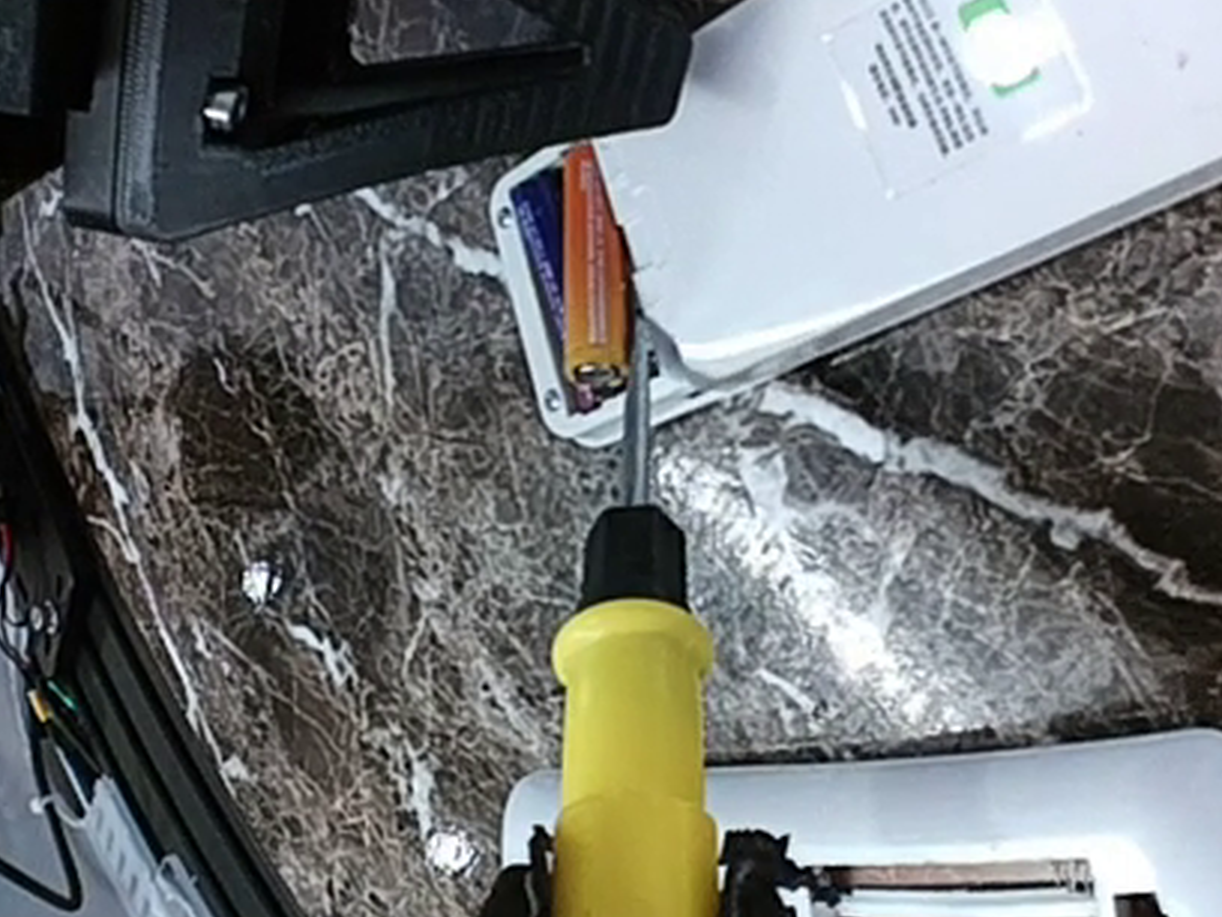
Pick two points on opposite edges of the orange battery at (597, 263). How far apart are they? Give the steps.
Actual span: about 3.9 cm
Edge pixels: (597, 163), (597, 394)
Apparent span = 394 - 163 = 231 px
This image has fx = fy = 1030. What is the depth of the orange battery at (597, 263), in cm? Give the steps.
Depth = focal length * actual span / apparent span = 1030 * 3.9 / 231 = 17.4 cm
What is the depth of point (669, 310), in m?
0.162
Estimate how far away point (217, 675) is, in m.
0.289
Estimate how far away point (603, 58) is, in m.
0.136
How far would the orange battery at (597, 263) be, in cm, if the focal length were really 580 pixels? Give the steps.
Depth = focal length * actual span / apparent span = 580 * 3.9 / 231 = 9.8 cm
